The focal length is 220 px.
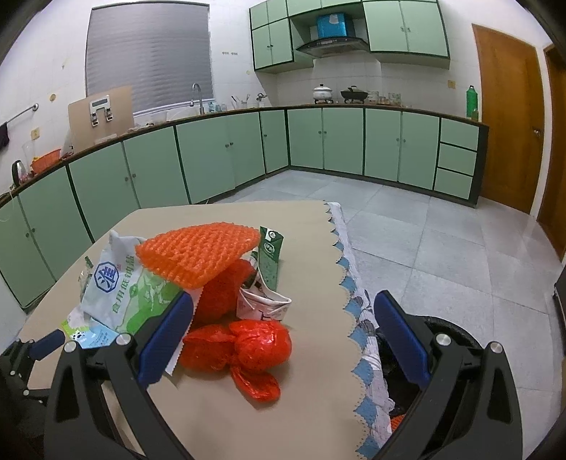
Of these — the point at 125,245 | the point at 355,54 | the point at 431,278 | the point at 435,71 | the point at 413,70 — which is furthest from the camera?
the point at 355,54

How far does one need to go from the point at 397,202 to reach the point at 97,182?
2.174 meters

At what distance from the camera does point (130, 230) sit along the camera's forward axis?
423mm

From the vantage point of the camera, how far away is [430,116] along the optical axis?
133.9 centimetres

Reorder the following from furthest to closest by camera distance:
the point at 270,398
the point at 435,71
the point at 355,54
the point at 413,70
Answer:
the point at 355,54, the point at 413,70, the point at 435,71, the point at 270,398

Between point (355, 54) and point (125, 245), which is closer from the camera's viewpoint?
point (125, 245)

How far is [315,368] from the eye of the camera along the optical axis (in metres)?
0.156

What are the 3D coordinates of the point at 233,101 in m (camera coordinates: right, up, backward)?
(-0.576, 1.472, -2.193)

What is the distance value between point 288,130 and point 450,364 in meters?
2.530

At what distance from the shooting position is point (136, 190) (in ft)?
4.210

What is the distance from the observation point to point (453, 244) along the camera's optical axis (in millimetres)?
1036

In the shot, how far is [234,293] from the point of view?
0.620 feet

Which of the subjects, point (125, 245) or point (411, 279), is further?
point (411, 279)

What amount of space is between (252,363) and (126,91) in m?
1.894

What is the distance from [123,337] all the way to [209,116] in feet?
6.051

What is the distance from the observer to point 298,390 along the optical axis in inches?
5.49

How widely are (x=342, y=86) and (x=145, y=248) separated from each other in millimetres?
2701

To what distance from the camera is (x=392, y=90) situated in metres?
1.783

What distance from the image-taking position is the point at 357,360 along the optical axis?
154 millimetres

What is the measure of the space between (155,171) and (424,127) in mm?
2132

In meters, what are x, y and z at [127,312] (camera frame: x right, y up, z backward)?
(-0.165, -0.086, -0.179)

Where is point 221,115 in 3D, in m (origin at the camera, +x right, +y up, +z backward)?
(-0.516, 0.956, -1.617)

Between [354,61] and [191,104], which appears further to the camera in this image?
[354,61]
